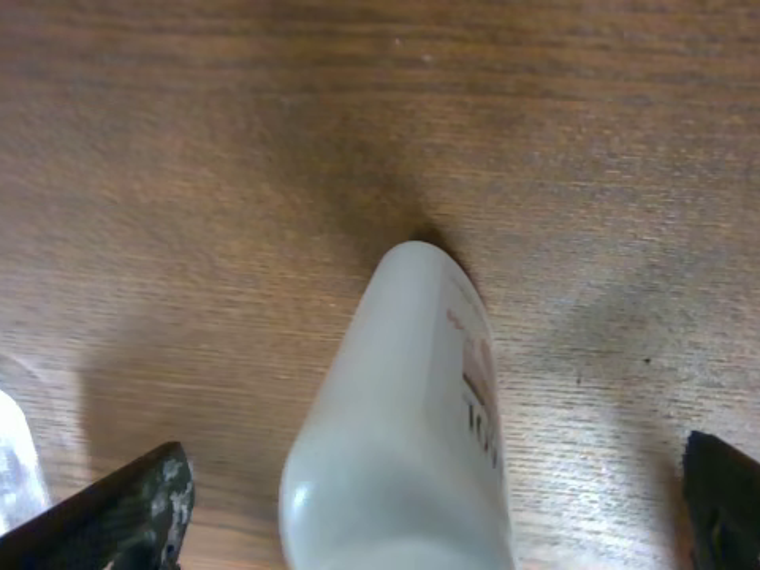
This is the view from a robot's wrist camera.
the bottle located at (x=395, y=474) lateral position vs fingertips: left by 0.1 inches
